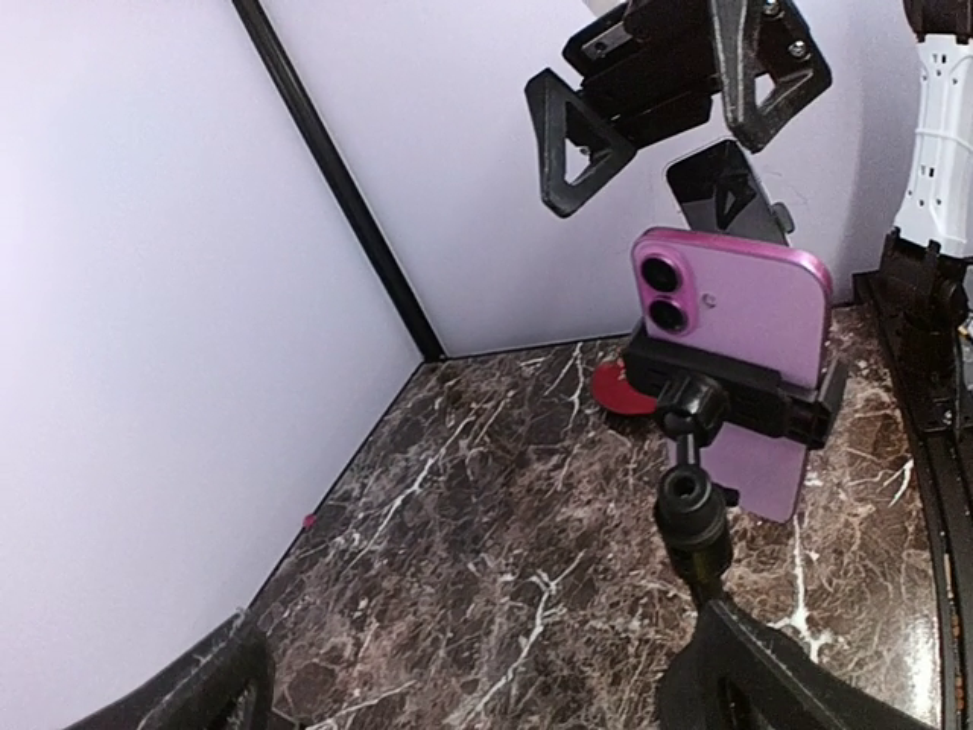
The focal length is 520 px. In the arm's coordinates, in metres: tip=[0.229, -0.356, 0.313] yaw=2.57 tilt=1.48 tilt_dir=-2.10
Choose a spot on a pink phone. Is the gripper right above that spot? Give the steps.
Pink phone: at (745, 300)
Spot straight below the gripper: below the picture
Error right in the picture ≈ 0.091 m
Error up in the picture ≈ 0.087 m
Picture right, in the arm's axes = (cos(yaw), sin(yaw)) = (cos(2.57), sin(2.57)) = (-0.841, 0.541)
Picture up, in the arm's axes = (-sin(yaw), cos(yaw)) = (-0.541, -0.841)
Move = error right · picture right + error up · picture up = 0.091 · (-0.841, 0.541) + 0.087 · (-0.541, -0.841) = (-0.124, -0.024) m
Goal = tip + move = (0.229, -0.356) + (-0.124, -0.024) = (0.105, -0.380) m
Distance to move = √((-0.124)² + (-0.024)²) = 0.126 m
Lined up (within 0.02 m)? 0.126 ≥ 0.02, so no
